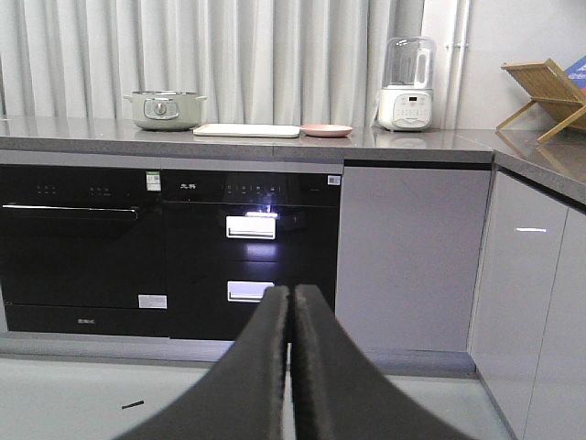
The wooden rack at pixel (x=545, y=92) appears at a camera distance of 1.7 metres.
Between the surface at (x=238, y=164) and the surface at (x=515, y=40), the nearer to the camera turns out to be the surface at (x=238, y=164).
The distance between the lens and the surface at (x=151, y=290) is 1.6 metres.
The actual distance between the wooden rack at pixel (x=545, y=92) and the surface at (x=472, y=310) is close to 0.9 metres.
